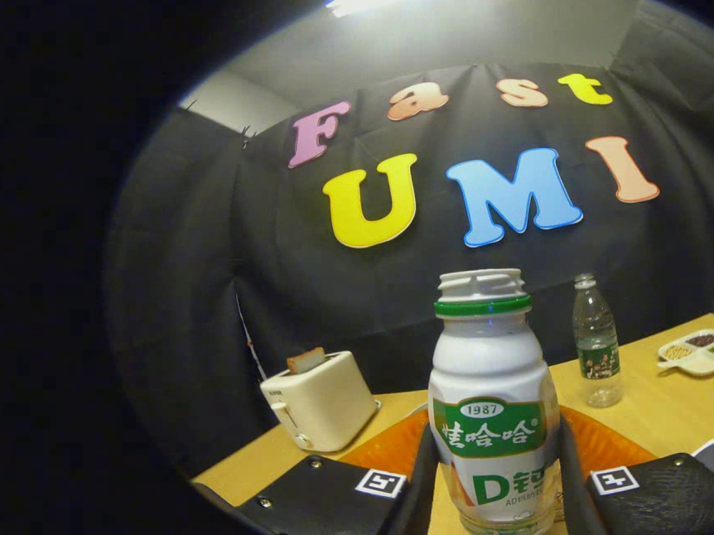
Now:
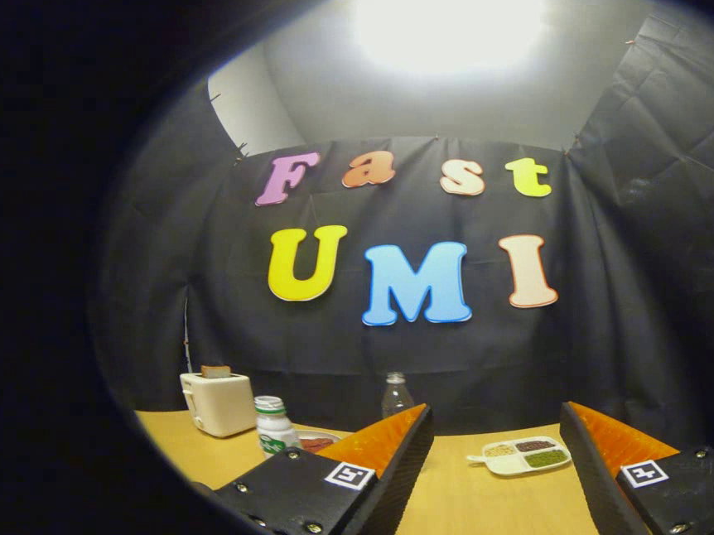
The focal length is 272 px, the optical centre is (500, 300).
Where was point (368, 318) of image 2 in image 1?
[471, 239]
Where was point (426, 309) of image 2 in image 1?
[534, 216]
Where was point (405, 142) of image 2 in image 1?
[443, 73]
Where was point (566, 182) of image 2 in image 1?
[621, 93]
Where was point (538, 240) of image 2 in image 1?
[622, 140]
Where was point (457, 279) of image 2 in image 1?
[558, 182]
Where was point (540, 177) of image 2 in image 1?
[596, 88]
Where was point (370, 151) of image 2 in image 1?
[408, 86]
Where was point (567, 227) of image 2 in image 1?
[641, 130]
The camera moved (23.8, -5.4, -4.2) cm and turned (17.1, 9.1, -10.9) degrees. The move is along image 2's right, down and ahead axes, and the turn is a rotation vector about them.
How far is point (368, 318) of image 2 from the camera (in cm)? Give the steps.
Match in image 1: (471, 239)
Lens distortion: too large to triangulate
Depth by eye: about 74.8 cm
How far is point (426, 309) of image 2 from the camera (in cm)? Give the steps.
Match in image 1: (534, 216)
Lens distortion: too large to triangulate
Depth by eye: about 81.2 cm
